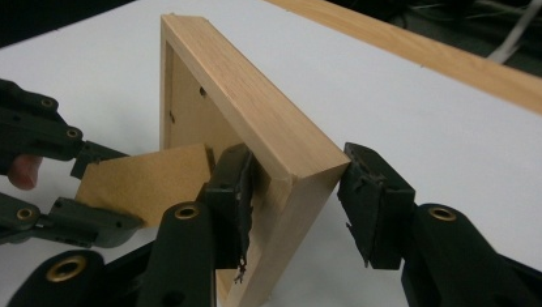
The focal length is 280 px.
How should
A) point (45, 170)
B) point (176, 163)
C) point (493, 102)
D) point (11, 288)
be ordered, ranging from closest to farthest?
1. point (176, 163)
2. point (11, 288)
3. point (45, 170)
4. point (493, 102)

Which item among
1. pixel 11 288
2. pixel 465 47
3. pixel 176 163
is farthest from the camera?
pixel 465 47

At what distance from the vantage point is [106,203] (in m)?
0.139

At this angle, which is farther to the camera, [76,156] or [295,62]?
[295,62]

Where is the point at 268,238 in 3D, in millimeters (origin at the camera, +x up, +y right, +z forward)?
(-27, -1, 92)

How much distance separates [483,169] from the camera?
22.4cm

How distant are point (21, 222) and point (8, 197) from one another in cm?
1.4

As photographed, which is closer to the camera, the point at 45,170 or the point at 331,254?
the point at 331,254

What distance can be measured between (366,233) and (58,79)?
1.215 feet

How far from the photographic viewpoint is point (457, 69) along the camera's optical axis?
1.106ft

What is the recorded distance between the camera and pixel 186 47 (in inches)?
4.82

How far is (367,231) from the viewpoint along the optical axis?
79 millimetres

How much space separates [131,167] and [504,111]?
0.315 m

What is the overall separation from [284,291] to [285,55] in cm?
25.3

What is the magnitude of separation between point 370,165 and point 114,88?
303 mm

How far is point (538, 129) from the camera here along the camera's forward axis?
9.79 inches

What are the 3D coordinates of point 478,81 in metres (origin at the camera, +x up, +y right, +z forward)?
(0.082, 0.236, 0.322)

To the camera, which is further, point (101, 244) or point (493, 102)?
point (493, 102)

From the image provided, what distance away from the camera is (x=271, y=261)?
0.107 metres

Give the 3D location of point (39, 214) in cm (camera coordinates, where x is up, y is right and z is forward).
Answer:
(-2.6, -9.9, 11.9)

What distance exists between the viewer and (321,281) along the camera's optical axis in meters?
0.176

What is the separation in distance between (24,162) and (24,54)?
0.926 feet

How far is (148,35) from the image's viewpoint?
14.48 inches
